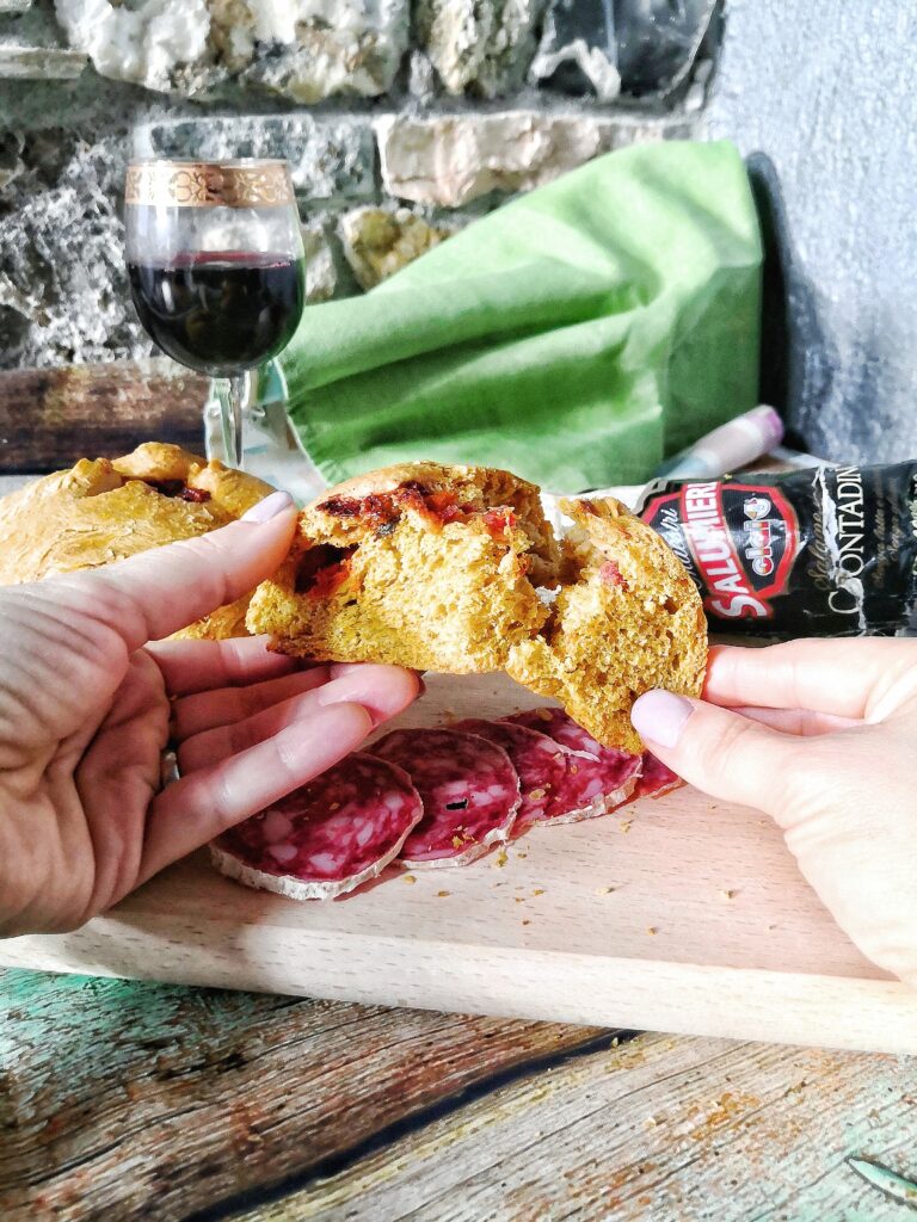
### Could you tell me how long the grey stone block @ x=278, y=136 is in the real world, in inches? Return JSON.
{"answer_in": 4.2}

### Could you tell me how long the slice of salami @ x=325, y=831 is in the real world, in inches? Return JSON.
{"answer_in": 2.3}

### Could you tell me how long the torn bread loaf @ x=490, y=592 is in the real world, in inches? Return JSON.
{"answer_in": 4.7}

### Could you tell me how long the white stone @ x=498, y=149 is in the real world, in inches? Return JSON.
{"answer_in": 5.6}

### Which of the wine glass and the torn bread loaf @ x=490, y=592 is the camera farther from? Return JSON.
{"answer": "wine glass"}

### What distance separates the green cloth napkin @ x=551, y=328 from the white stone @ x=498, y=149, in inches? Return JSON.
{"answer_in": 4.0}

